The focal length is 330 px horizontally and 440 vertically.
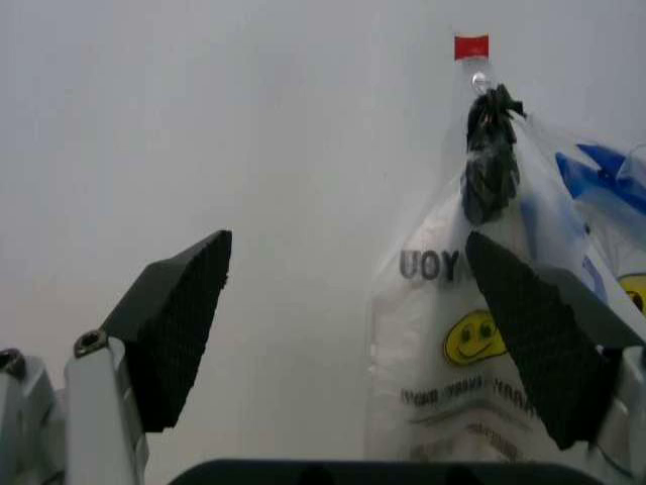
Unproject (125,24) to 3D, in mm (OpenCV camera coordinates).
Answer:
(-276, -229, 456)

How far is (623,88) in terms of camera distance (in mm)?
485

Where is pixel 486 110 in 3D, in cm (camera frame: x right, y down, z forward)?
(22.8, -13.8, 45.7)

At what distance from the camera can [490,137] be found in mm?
456

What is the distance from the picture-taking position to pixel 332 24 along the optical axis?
0.465m

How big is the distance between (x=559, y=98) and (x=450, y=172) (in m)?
0.180

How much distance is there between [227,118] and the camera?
1.550ft

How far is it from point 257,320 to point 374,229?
205 millimetres

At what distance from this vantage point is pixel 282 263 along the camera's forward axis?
493 mm

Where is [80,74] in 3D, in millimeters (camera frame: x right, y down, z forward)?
(-344, -179, 461)

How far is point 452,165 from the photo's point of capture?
48.6cm

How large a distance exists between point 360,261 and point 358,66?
0.212m

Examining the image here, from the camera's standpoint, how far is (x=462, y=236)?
46.0cm

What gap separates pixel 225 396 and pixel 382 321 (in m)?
0.258

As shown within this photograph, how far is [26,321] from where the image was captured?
1.618ft

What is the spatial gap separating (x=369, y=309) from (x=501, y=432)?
0.786ft

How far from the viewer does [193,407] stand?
1.668ft

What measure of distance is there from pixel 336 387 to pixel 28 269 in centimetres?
48.4
